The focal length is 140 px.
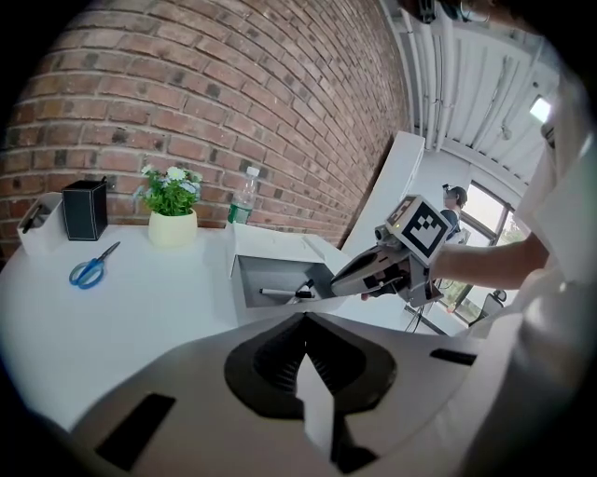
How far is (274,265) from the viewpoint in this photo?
33.5 cm

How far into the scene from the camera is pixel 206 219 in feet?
1.386

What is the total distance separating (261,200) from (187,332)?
49.8 centimetres

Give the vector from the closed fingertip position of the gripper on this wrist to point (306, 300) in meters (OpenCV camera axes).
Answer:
(0.003, 0.084, 0.198)

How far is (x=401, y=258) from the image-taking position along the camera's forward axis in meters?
0.158

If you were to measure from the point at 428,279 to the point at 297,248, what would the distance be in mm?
306

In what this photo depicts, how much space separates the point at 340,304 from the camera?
1.014 ft

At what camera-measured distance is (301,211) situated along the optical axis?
762 millimetres

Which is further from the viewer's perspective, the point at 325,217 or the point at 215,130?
the point at 325,217

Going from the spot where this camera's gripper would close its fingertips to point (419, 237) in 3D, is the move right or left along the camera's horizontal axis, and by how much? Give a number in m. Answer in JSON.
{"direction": "right", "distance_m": 0.135}

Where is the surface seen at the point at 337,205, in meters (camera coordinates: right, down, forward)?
(0.259, -0.259, 0.996)

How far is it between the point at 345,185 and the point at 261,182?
0.658 meters

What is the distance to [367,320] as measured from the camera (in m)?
0.328

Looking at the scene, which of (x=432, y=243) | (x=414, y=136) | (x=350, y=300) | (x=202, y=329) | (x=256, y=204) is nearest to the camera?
(x=432, y=243)

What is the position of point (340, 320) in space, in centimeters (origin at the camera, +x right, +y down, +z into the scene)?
(2.7, 5.7, 9.2)

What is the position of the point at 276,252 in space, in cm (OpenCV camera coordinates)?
(-5.8, 2.6, 32.0)

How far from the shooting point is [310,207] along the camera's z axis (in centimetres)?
78.9

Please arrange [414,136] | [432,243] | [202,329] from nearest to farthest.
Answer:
[432,243] < [202,329] < [414,136]

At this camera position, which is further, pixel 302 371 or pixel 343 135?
pixel 343 135

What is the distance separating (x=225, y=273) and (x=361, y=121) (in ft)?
3.479

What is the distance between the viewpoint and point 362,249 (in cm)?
125.9

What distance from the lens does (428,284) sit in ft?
0.555

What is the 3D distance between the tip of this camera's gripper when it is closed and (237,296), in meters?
0.161

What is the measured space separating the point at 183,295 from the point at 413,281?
0.352 metres

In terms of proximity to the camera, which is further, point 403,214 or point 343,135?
point 343,135

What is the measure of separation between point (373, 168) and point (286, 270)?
1.267 m

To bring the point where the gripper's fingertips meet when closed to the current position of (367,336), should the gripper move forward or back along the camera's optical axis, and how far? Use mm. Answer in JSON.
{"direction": "back", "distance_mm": 47}
